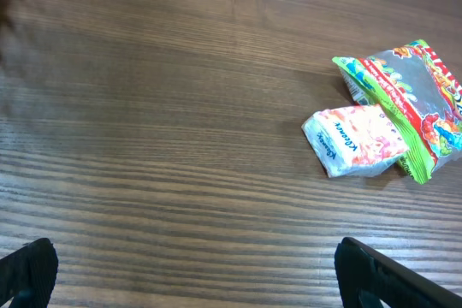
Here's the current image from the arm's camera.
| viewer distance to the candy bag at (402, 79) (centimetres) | 25 |
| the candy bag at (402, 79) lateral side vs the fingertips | right |
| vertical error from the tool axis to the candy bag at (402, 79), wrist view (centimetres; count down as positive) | -2 |
